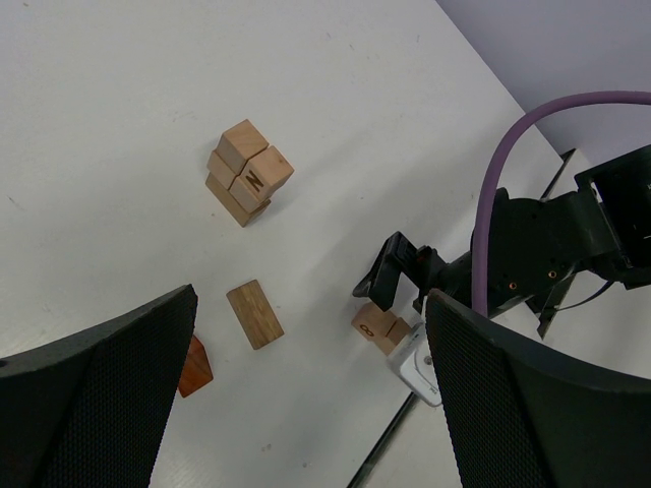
Prompt: Should someone push the tan cuboid at pixel (255, 312) rightward, as the camera sees it, to bring it within the gripper's reach?
Response: Yes.

Prompt: Would taping a card over the right half of the image leave the reddish-brown block at pixel (193, 366) mostly uncovered?
Response: Yes.

